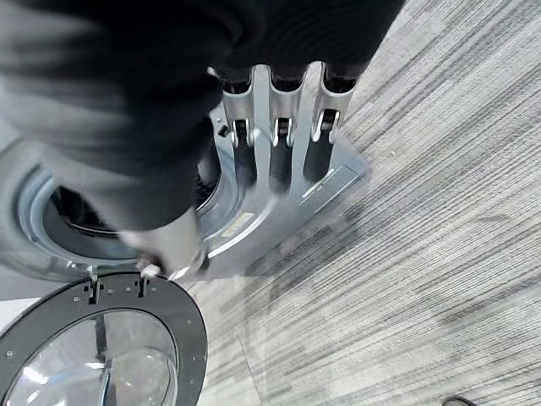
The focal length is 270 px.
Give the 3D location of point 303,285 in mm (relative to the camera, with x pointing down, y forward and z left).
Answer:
(200, 754, -131)

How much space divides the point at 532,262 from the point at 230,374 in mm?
845

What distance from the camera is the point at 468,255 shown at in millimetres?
529

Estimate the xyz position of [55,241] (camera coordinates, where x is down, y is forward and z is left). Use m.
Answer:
(0.039, 0.395, 0.299)

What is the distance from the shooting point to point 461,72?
1.885 ft

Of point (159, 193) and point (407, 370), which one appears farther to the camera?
point (407, 370)

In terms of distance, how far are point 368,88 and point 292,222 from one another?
1.340 ft

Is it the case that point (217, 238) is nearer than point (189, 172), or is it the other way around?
point (189, 172)

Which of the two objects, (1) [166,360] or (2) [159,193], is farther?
(1) [166,360]

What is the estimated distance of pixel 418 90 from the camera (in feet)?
2.054

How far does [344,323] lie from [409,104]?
55.3cm

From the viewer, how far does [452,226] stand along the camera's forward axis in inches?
21.69

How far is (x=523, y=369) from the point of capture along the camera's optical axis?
45.7 centimetres

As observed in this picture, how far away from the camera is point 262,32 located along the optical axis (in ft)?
0.202

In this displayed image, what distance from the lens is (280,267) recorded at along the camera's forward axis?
81.6 centimetres

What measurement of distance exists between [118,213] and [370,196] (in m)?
0.645

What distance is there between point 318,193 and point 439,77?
375 mm

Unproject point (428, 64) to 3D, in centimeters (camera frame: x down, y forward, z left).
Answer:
(-34.8, 62.0, -39.6)

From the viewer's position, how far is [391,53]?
67.9 cm

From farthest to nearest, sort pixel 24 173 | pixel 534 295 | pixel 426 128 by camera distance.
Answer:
pixel 426 128 → pixel 534 295 → pixel 24 173

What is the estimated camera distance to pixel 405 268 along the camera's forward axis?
59.6 centimetres

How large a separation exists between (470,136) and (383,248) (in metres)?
0.290

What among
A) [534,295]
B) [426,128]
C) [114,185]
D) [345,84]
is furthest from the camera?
[426,128]
